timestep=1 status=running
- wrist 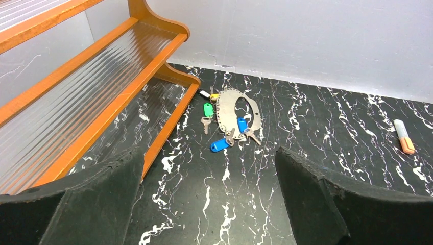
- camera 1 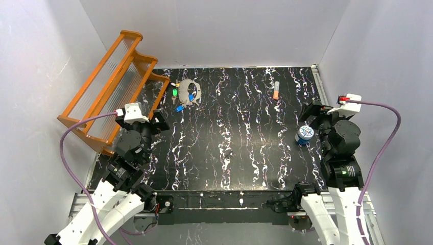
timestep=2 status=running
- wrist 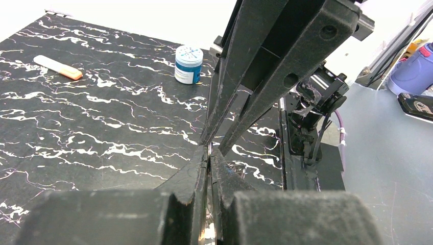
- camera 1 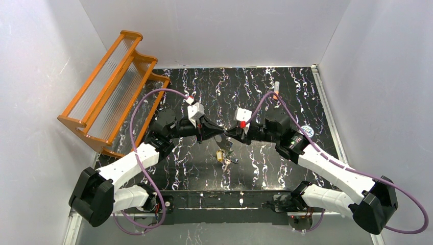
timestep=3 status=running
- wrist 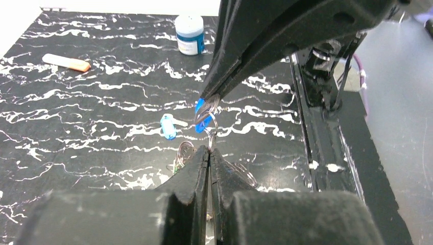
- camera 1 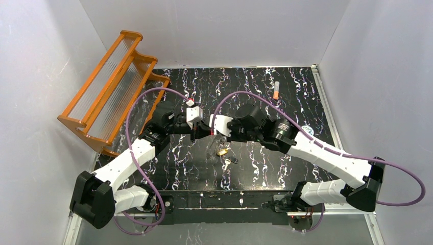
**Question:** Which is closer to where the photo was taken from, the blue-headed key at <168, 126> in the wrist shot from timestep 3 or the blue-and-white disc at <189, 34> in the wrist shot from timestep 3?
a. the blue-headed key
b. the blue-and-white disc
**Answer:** a

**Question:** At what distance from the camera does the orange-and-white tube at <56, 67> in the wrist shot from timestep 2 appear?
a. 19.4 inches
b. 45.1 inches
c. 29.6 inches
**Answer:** a

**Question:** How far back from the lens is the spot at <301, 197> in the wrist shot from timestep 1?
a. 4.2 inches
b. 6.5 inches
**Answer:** a

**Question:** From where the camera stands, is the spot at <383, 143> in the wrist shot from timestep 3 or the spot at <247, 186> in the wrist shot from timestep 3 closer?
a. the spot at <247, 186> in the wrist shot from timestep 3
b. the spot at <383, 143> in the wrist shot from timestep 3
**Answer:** a

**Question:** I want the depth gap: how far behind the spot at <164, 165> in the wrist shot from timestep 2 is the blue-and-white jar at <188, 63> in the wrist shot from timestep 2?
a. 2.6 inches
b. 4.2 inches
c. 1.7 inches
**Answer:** b

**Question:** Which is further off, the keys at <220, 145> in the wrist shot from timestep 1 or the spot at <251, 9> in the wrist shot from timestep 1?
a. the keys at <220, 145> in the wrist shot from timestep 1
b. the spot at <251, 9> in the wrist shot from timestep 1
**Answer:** b

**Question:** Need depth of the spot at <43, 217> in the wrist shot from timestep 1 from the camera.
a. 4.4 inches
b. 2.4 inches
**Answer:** b

